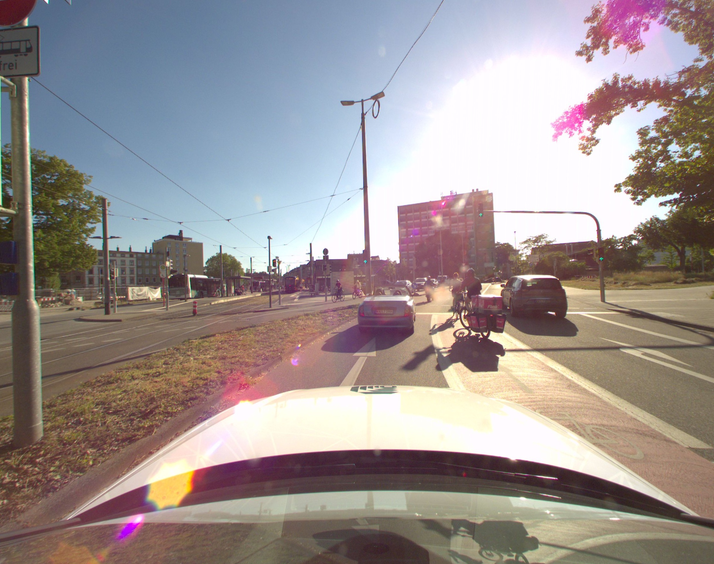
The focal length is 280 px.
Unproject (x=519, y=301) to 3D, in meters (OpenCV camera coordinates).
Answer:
(6.05, 0.71, 10.25)

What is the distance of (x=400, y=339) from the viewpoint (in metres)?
7.38

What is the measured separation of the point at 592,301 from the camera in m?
16.0

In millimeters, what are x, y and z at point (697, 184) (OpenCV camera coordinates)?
(15772, -4469, 12291)

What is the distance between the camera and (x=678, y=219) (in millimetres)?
12949

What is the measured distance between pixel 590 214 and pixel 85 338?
24.2 meters

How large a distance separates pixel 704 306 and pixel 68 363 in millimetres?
21058

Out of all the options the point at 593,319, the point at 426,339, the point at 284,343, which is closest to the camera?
the point at 284,343

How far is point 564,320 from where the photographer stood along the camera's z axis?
9.80 meters

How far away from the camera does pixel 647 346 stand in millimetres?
5856

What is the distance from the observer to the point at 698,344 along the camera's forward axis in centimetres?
595

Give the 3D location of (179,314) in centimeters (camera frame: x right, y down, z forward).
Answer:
(-1093, 197, 1808)

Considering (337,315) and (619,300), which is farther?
(619,300)

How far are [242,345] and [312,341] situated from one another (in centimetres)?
160

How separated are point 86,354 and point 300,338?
533 centimetres

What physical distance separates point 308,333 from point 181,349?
9.68 ft

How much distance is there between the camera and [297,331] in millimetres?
8141

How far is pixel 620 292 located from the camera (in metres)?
20.1

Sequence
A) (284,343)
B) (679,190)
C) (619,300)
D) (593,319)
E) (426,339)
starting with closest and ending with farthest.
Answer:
(284,343), (426,339), (593,319), (679,190), (619,300)

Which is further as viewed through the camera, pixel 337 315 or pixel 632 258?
pixel 632 258

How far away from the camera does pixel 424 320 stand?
10.8 m

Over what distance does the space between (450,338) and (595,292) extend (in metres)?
21.9
